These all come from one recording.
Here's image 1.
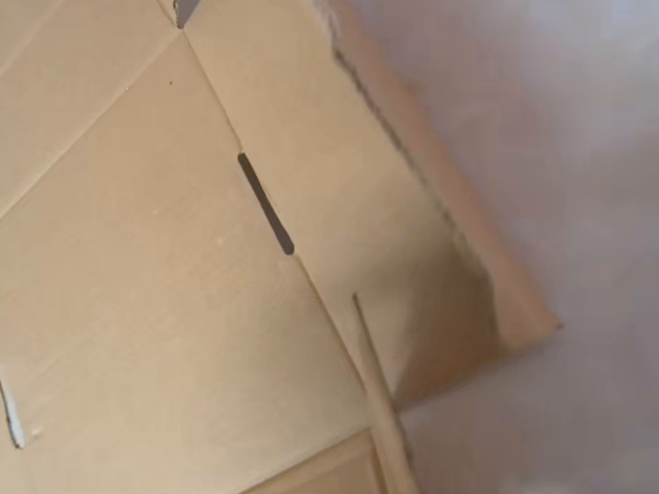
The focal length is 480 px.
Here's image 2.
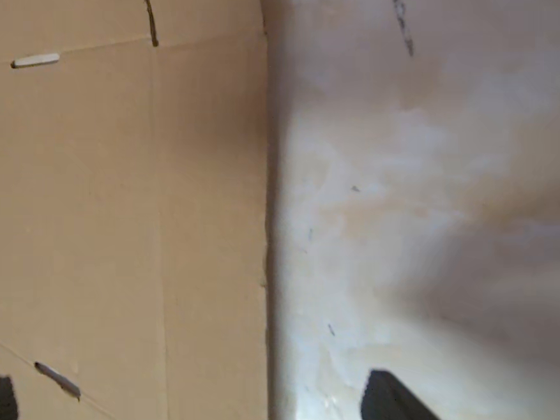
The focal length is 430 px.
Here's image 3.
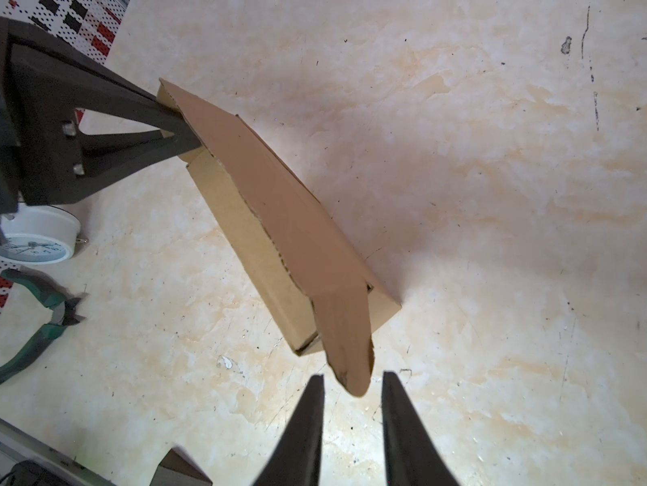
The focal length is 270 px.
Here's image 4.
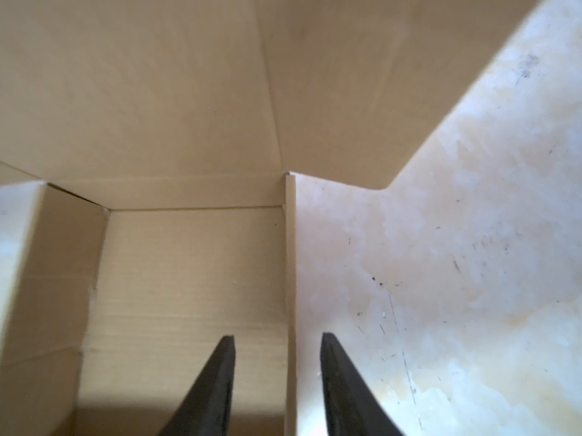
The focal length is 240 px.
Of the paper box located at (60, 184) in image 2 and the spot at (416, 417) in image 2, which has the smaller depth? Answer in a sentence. The spot at (416, 417) in image 2 sits closer.
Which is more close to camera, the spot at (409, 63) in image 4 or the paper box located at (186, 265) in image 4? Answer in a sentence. The spot at (409, 63) in image 4 is in front.
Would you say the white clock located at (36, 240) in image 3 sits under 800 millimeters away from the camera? yes
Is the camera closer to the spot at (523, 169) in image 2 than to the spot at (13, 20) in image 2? yes
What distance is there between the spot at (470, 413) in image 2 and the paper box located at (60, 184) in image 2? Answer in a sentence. I get 162 millimeters.
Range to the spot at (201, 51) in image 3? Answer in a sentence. It's about 460 millimeters away.
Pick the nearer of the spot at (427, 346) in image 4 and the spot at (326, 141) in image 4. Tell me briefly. The spot at (326, 141) in image 4.
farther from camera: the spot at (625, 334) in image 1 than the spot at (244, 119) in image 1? no
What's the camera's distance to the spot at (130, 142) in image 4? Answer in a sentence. I'd say 90 millimeters.
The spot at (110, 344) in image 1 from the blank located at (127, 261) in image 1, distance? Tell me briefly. Straight line: 32 millimeters.
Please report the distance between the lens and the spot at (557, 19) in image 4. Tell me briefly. 201 millimeters from the camera.
